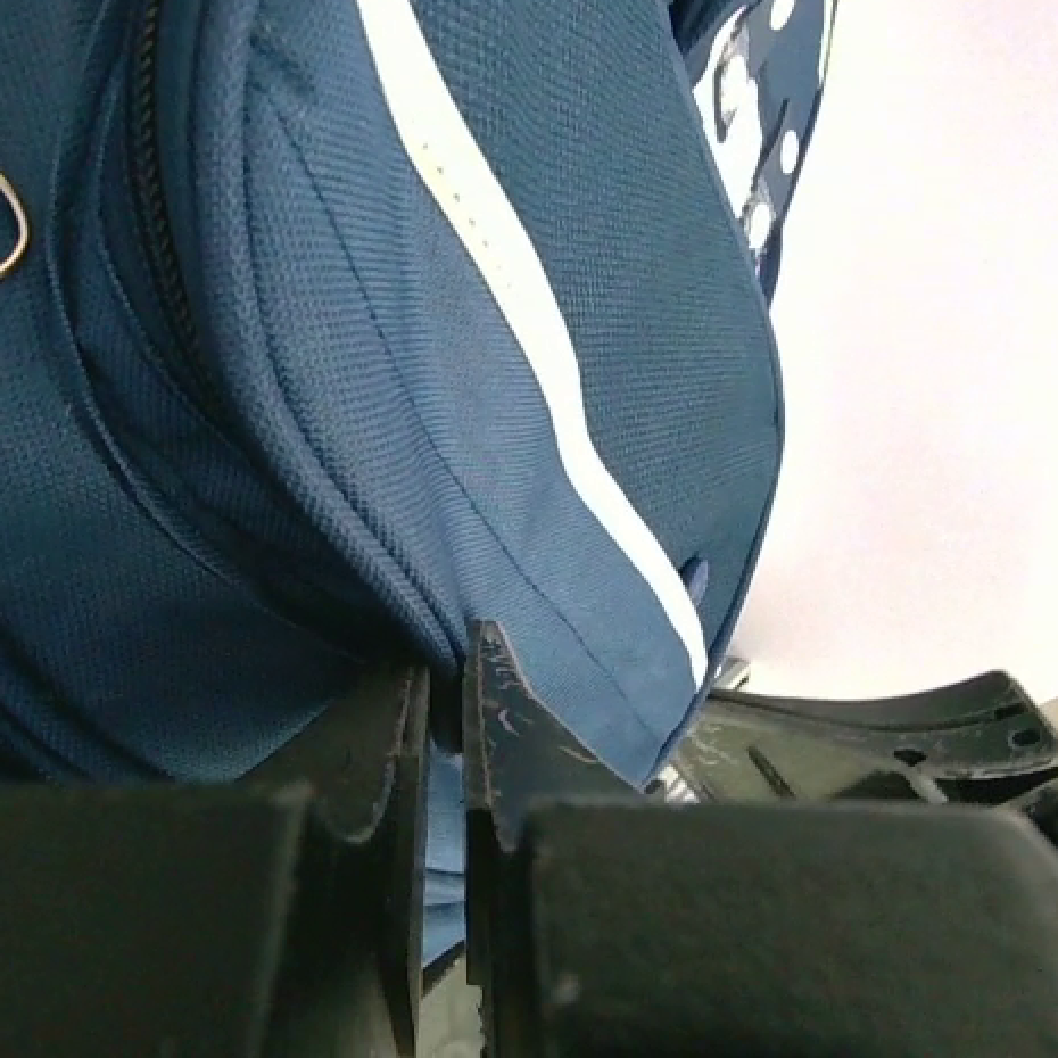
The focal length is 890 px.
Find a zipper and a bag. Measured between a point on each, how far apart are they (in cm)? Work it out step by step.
Zipper: at (144, 149), depth ~ 8.8 cm
Bag: at (215, 335), depth ~ 9.0 cm
Difference across the image ~ 1.9 cm
Depth difference = 9.0 - 8.8 = 0.2 cm
Total distance = sqrt(difference across the image**2 + depth difference**2) = sqrt(1.9**2 + 0.2**2) = 1.9 cm
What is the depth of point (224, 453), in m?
0.101
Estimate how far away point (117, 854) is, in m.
0.033
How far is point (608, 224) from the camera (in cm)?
14.6
